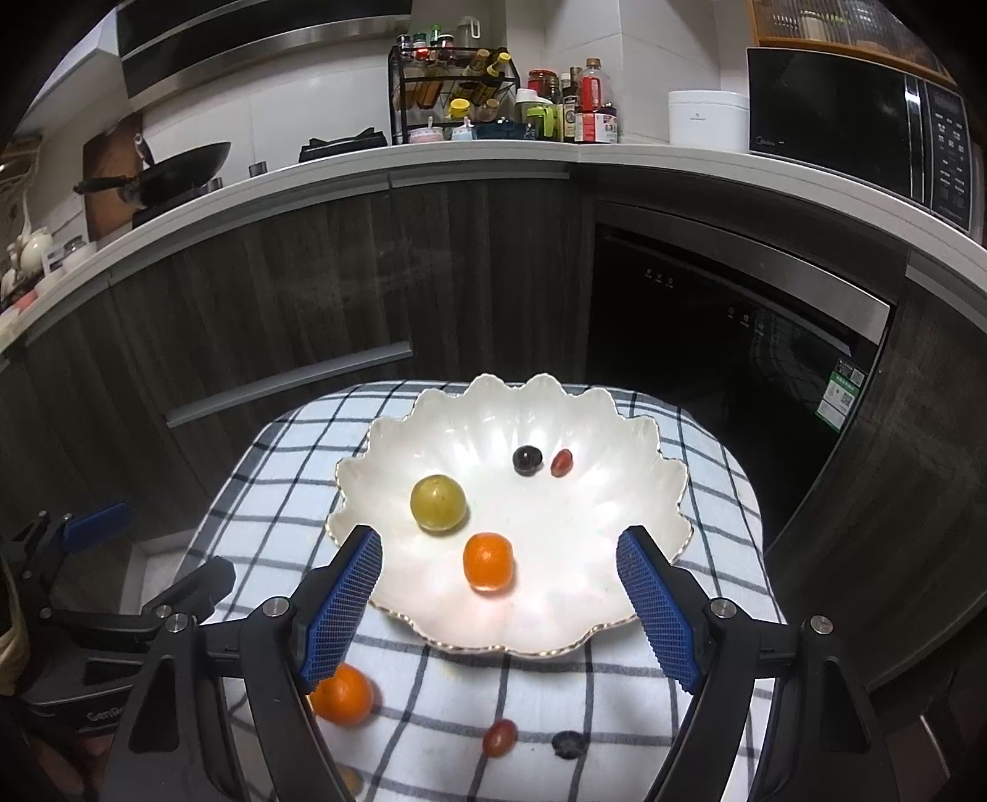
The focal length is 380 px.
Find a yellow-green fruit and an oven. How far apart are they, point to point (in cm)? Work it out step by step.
Yellow-green fruit: pixel (438, 503), depth ~ 30.3 cm
Oven: pixel (741, 334), depth ~ 46.2 cm
Difference in the image plane ~ 44.7 cm
Depth difference = 46.2 - 30.3 = 15.9 cm
Straight-line distance = sqrt(difference in the image plane**2 + depth difference**2) = sqrt(44.7**2 + 15.9**2) = 47.4 cm
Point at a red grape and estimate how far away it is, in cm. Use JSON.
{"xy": [562, 461], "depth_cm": 36.8}
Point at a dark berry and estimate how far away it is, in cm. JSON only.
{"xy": [569, 744], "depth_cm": 17.2}
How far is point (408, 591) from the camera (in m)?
0.263
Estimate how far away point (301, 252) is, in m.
0.558
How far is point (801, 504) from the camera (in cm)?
41.3
